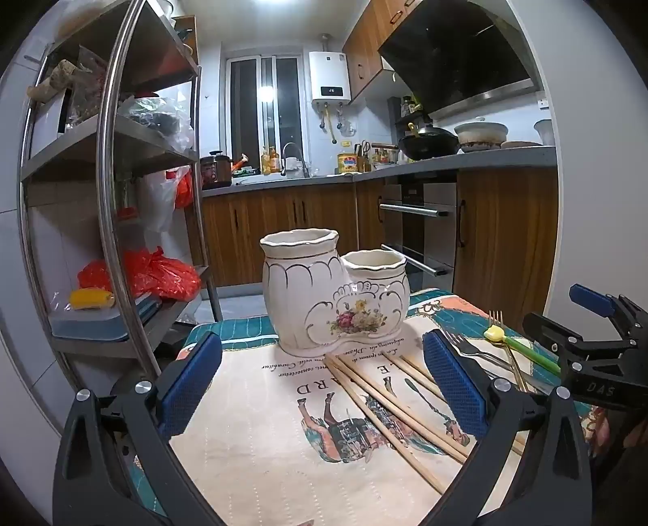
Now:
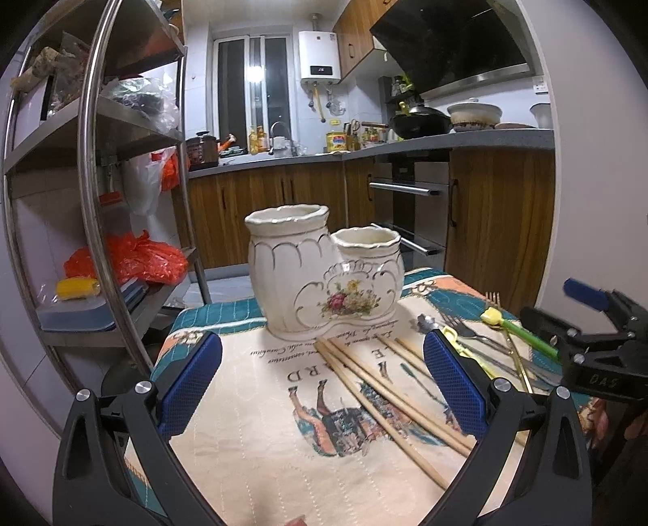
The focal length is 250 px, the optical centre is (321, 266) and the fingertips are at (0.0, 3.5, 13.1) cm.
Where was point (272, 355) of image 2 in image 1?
[283, 370]
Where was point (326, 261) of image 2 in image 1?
[335, 282]
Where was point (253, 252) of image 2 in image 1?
[267, 273]
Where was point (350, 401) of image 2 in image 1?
[356, 412]
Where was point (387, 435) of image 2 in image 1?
[389, 444]
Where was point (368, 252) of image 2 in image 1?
[375, 274]
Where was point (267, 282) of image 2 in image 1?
[280, 301]
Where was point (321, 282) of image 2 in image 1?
[331, 301]
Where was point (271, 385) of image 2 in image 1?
[281, 397]
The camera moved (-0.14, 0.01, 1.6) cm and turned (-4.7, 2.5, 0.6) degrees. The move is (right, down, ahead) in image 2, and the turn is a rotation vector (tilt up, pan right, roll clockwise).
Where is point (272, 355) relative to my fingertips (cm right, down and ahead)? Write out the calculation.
Same point in image 1: (283, 370)
Lens distortion: small
With the camera's turn undone = (283, 370) rotated by (4.7, -2.5, -0.6) degrees = (274, 348)
Parallax in y = 348 − 355 = -7 px, too small to triangulate
Depth ≈ 23.8 cm
Right of the camera ≈ -4.9 cm
Down from the camera ≈ 9.1 cm
From the fingertips = (right, down, depth) − fingertips = (-4.9, 9.1, 23.8) − (0.0, 3.5, 13.1) = (-4.9, 5.6, 10.7) cm
Between the fingers? no
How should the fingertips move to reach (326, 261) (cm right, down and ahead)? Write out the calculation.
Same point in image 1: (335, 282)
Lens distortion: small
With the camera's turn undone = (335, 282) rotated by (4.7, -2.5, -0.6) degrees = (324, 261)
Parallax in x = 324 − 326 = -2 px, too small to triangulate
Depth ≈ 23.7 cm
Right of the camera = (x − centre x) × depth ÷ focal length = (326 − 321) × 23.7 ÷ 250 = 0.5 cm
Down from the camera = (y − centre y) × depth ÷ focal length = (261 − 266) × 23.7 ÷ 250 = -0.5 cm
From the fingertips = (right, down, depth) − fingertips = (0.5, -0.5, 23.7) − (0.0, 3.5, 13.1) = (0.5, -4.0, 10.6) cm
Between the fingers? no
